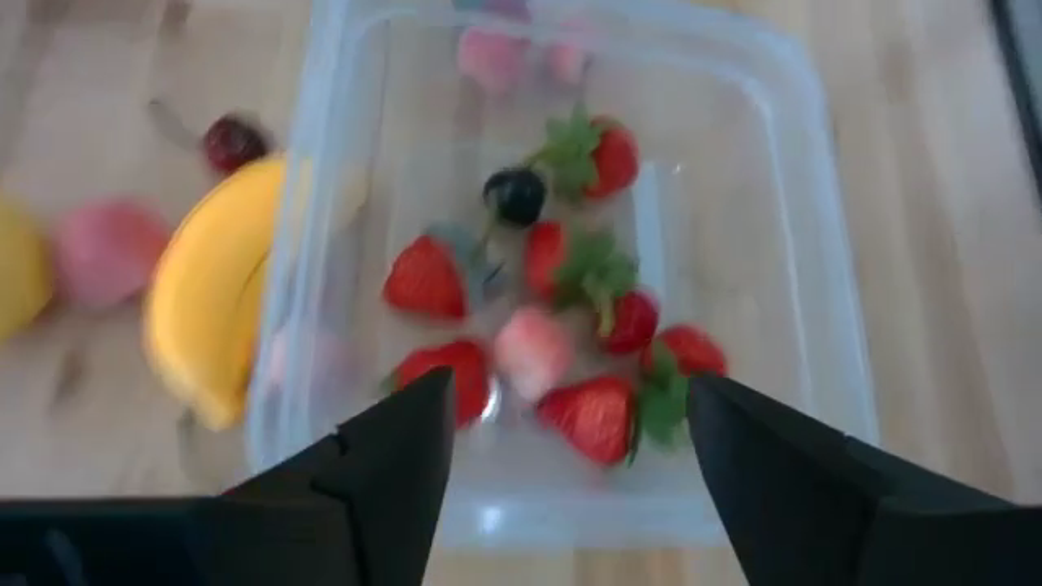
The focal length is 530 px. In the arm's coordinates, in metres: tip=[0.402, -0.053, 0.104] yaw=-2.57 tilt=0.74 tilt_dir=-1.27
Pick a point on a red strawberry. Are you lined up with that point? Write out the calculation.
Red strawberry: at (588, 407)
Going straight down, the gripper lands at: (494, 438)
Gap right in the image ≈ 0.026 m
Gap up in the image ≈ 0.007 m
Image right, in the arm's axes = (cos(yaw), sin(yaw)) = (cos(-2.57), sin(-2.57)) = (-0.841, -0.541)
Image up, in the arm's axes = (-sin(yaw), cos(yaw)) = (0.541, -0.841)
Move = gap right × image right + gap up × image up = 0.026 × (-0.841, -0.541) + 0.007 × (0.541, -0.841) = (-0.018, -0.020) m
New position = tip + move = (0.402, -0.053) + (-0.018, -0.020) = (0.384, -0.073) m
Length of the move = √((-0.018)² + (-0.020)²) = 0.027 m
Lined up (within 0.02 m)? 0.027 ≥ 0.02, so no
